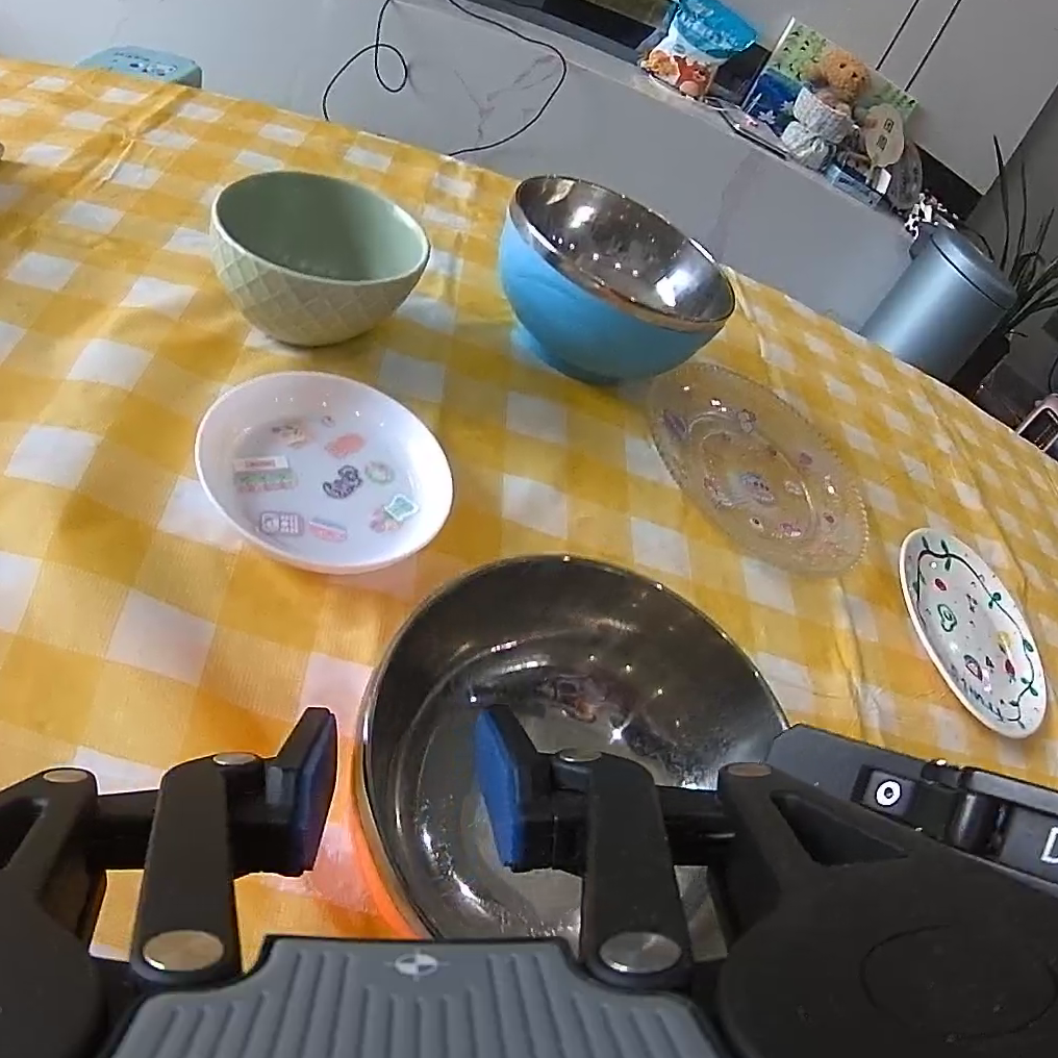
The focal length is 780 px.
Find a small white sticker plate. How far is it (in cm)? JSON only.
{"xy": [323, 483], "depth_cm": 29.4}
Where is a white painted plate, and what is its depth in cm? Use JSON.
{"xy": [974, 632], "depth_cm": 37.8}
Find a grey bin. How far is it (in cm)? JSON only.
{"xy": [937, 299], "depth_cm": 134.4}
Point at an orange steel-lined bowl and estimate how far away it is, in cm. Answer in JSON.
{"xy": [568, 679], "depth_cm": 20.5}
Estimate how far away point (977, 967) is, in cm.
4.7
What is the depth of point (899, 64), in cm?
130.9
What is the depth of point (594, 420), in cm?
37.7
